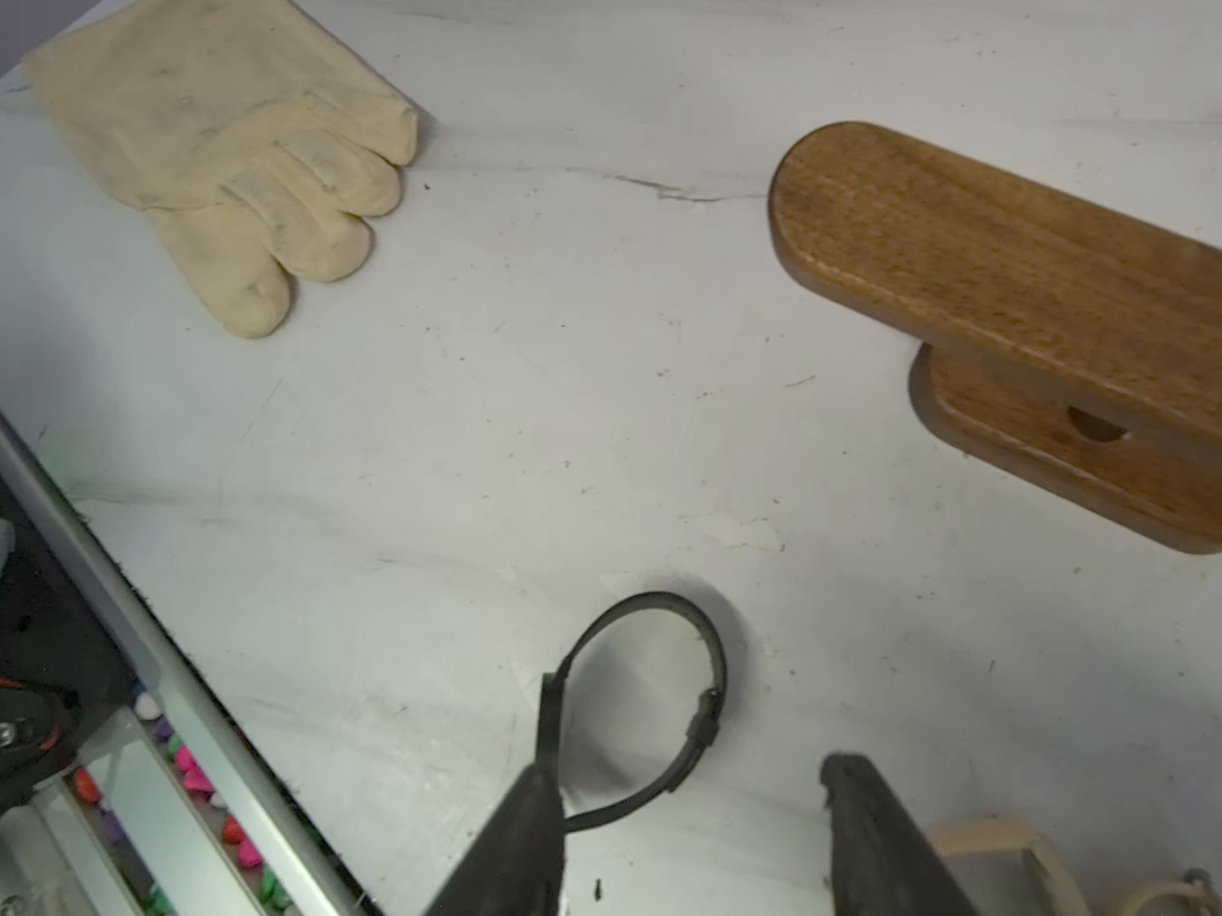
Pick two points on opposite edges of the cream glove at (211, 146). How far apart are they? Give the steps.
Physical size ≈ 13.0 cm
Opposite edges: (138, 210), (336, 38)
Size in pixels = √((336 - 138)² + (210 - 38)²) = 262 px
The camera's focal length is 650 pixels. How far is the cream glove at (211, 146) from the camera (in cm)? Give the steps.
Distance from the camera = focal length × physical size / size in pixels = 650 × 13.0 / 262 = 32.3 cm
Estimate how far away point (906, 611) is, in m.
0.235
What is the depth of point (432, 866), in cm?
21.9
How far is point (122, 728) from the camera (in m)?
0.247
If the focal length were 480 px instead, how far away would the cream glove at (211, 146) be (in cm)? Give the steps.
Distance from the camera = focal length × physical size / size in pixels = 480 × 13.0 / 262 = 23.8 cm
